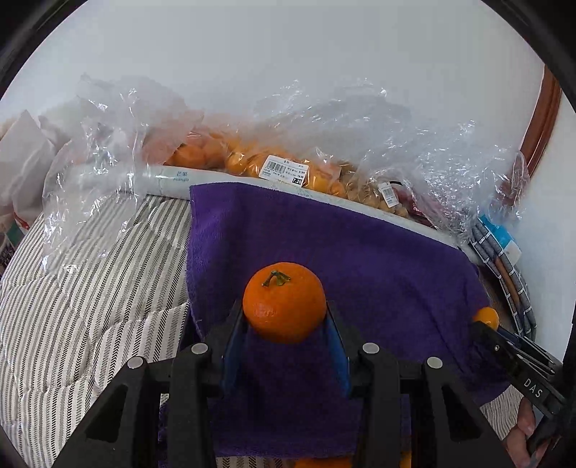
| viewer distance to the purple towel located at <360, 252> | 0.227 m |
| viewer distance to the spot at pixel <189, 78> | 0.236 m |
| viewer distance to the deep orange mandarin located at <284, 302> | 0.095 m |
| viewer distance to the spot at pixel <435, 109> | 0.258 m |
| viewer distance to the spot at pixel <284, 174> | 0.270 m |
